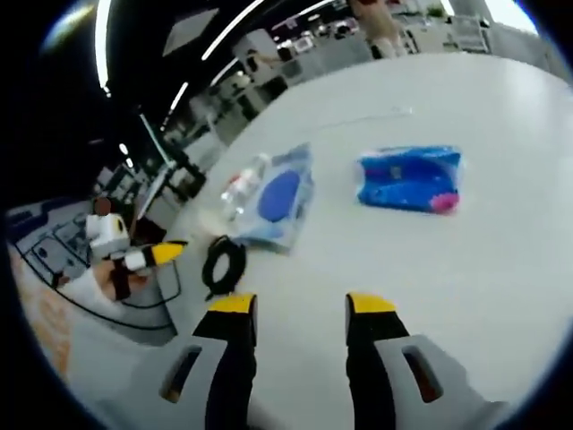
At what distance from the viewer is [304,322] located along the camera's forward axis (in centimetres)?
18.0

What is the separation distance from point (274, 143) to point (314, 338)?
48.0 centimetres

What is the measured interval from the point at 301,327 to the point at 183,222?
562 mm

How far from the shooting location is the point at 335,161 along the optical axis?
31.6 cm

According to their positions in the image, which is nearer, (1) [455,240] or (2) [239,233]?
(1) [455,240]

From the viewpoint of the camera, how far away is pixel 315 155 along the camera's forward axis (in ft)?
1.187

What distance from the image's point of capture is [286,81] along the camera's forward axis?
2.504 meters

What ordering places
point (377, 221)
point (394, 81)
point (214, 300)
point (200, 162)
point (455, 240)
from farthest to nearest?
point (200, 162) → point (394, 81) → point (214, 300) → point (377, 221) → point (455, 240)

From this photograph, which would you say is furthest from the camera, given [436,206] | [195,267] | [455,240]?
[195,267]

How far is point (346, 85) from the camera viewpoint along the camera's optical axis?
1.799 feet

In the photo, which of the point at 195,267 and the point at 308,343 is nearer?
the point at 308,343

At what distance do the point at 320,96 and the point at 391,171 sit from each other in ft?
1.715

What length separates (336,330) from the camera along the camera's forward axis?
0.158 metres

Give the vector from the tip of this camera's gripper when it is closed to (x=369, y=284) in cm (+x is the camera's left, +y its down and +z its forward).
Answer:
(-6.1, 2.0, 4.3)

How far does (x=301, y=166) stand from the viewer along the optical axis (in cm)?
34.3

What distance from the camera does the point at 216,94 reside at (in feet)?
12.161

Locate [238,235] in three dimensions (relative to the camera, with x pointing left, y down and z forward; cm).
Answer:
(9.6, 4.2, 30.0)

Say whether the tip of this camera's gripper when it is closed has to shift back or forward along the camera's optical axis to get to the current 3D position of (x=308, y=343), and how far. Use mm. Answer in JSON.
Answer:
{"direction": "forward", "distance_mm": 34}

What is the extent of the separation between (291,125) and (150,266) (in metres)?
0.509

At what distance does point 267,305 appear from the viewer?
218mm

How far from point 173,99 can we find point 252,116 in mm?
2184

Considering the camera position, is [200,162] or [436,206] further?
[200,162]

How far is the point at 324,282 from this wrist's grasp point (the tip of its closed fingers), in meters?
0.078

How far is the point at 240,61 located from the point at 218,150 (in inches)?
123.83

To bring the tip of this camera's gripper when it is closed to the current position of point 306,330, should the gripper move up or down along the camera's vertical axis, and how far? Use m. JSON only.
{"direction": "down", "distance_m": 0.073}

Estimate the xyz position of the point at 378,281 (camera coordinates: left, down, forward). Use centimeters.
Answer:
(-8.1, 7.2, 16.7)

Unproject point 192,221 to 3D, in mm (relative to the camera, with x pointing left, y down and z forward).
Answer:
(317, 37, 515)
